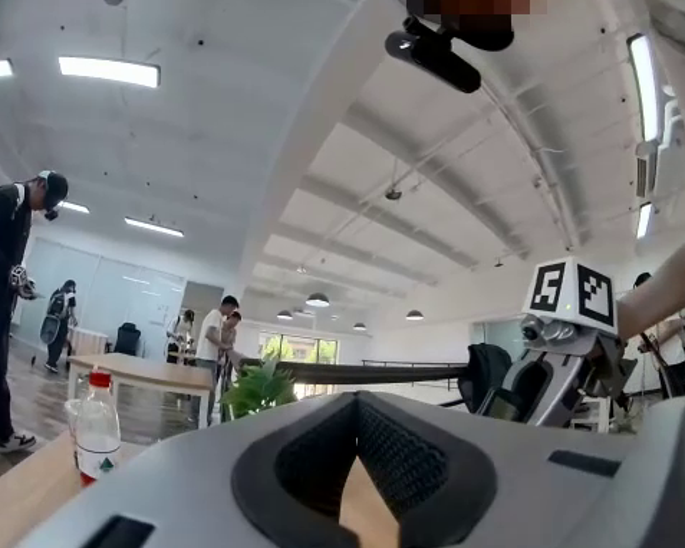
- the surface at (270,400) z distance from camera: 0.40 meters
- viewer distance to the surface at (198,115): 2.23 meters
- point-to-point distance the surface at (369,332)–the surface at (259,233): 7.06 meters
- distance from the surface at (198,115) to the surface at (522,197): 5.03 meters
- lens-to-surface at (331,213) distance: 4.21 meters
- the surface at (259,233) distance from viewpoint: 2.07 meters
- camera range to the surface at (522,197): 2.93 meters
